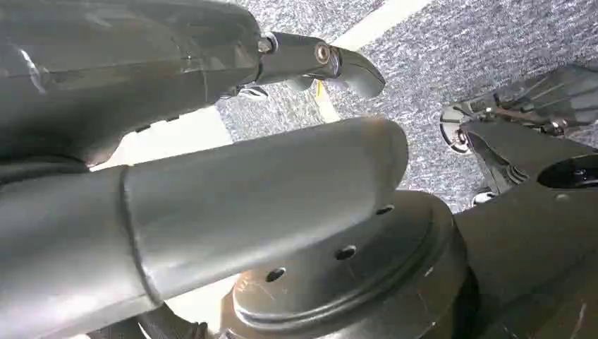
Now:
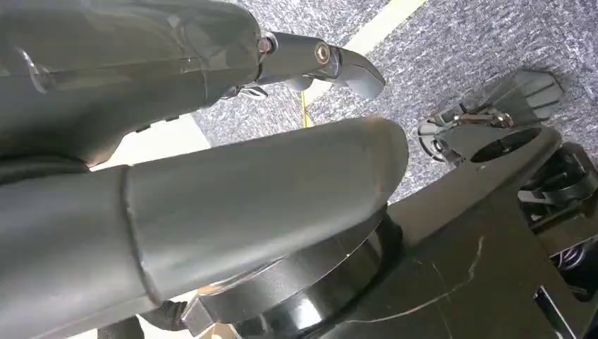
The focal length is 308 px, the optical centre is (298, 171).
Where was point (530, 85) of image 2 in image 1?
[578, 84]
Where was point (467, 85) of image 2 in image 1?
[505, 74]
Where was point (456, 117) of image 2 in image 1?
[488, 109]
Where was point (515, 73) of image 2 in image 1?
[564, 68]
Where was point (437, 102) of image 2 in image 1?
[468, 88]
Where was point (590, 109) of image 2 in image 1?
out of view
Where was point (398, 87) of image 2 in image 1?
[427, 65]
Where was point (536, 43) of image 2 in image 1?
[596, 37]
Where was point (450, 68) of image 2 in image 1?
[491, 52]
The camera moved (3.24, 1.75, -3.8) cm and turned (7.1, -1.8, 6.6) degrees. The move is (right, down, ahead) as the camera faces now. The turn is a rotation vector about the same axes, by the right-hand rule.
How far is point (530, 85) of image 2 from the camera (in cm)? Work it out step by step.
In image 1: (578, 84)
Lens distortion: small
Corrected for the turn = (578, 84) rotated by (-7.1, 1.8, -6.6) degrees = (577, 90)
Shift in x = 577 - 530 = 47 px
Pixels from centre = 577 - 298 = 279 px
Depth = (focal length · move right - pixels from centre · move ahead) / shift = (308 · 3.24 - 279 · (-3.8)) / 47 = (997.92 - (-1060.2)) / 47 = 2058.12 / 47 = 43.8 cm
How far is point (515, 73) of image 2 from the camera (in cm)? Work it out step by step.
In image 1: (564, 68)
Lens distortion: small
Corrected for the turn = (564, 68) rotated by (-7.1, 1.8, -6.6) degrees = (559, 77)
Shift in x = 559 - 515 = 44 px
Pixels from centre = 559 - 298 = 261 px
Depth = (focal length · move right - pixels from centre · move ahead) / shift = (308 · 3.24 - 261 · (-3.8)) / 44 = (997.92 - (-991.8)) / 44 = 1989.72 / 44 = 45.2 cm
